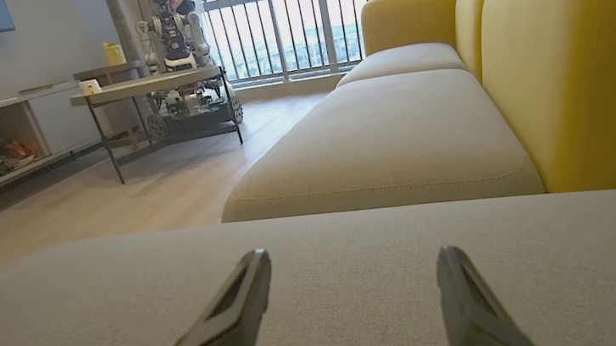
Input: Please determine whether point (340, 19) is closer to the camera than point (157, 80). (Y/N)
Output: N
Input: From the camera, how far is the low table at (152, 85)? Report lengths in m.
Output: 2.14 m
Input: how far is it point (340, 19) to the low table at (152, 85)
Report lengths in m.
Output: 2.00 m
Input: Compare the depth of point (0, 205) and point (29, 45); which is closer to the camera?
Output: Point (0, 205)
Input: Find the distance between point (157, 80) and point (29, 45). Report lengths in m.
Output: 1.28 m
Input: How far away from the viewer does point (517, 302) sit? Report lengths in m.
Output: 0.29 m
